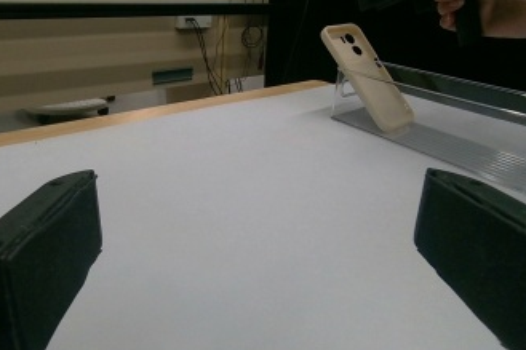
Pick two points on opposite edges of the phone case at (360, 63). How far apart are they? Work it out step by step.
Real span: about 17.1 cm
Opposite edges: (336, 26), (400, 127)
Apparent span = sqrt((400 - 336)^2 + (127 - 26)^2) = 120 px
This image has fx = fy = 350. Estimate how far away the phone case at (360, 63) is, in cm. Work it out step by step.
Distance = focal length * real span / apparent span = 350 * 17.1 / 120 = 49.9 cm
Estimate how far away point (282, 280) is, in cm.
22.3
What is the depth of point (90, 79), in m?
1.413
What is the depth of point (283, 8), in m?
1.476
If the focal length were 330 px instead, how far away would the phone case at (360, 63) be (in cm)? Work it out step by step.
Distance = focal length * real span / apparent span = 330 * 17.1 / 120 = 47.0 cm
